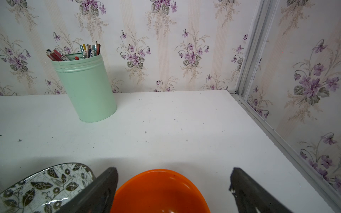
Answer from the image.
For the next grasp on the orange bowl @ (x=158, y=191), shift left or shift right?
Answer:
left
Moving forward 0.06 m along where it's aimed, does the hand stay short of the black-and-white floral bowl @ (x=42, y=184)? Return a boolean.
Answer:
false
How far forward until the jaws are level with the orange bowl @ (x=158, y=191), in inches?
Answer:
~1.2 in
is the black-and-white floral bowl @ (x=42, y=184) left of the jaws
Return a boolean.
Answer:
true
